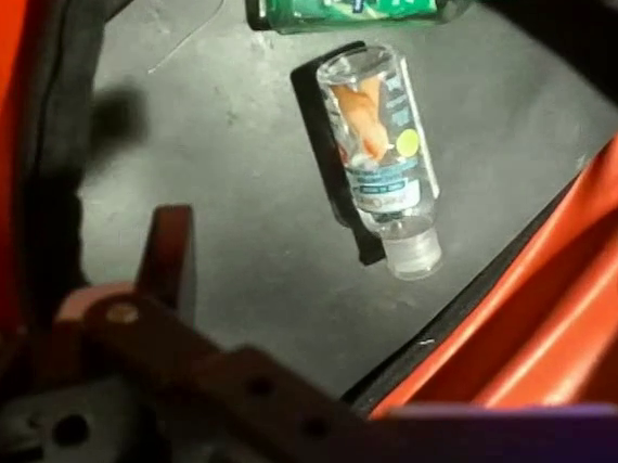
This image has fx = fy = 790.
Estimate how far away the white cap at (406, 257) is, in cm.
32.2
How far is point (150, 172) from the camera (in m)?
0.31
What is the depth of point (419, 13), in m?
0.31
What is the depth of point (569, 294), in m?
0.38
